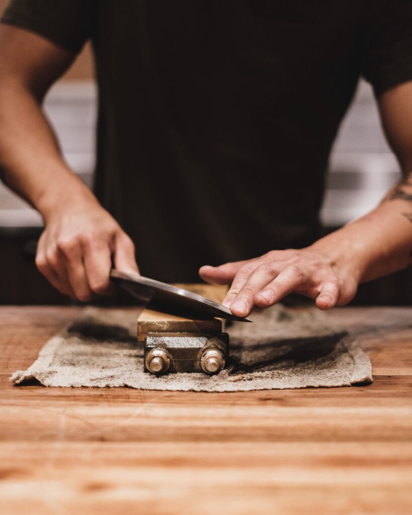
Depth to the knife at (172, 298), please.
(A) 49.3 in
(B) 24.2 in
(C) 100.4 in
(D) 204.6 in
(B)
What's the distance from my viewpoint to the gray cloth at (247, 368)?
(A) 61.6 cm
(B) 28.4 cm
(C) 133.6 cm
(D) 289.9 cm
(A)
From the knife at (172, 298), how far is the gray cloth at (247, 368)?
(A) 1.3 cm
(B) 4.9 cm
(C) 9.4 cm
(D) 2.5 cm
(C)
